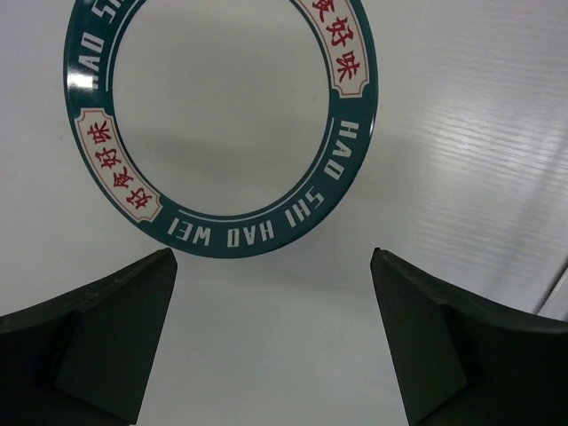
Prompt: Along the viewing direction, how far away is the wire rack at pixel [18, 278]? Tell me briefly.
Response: I can't see the wire rack here.

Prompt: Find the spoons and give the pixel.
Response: I don't see any spoons in this image.

Prompt: depth of the tabletop at pixel [496, 133]
Tell me briefly.
Response: The depth of the tabletop at pixel [496, 133] is 0.168 m.

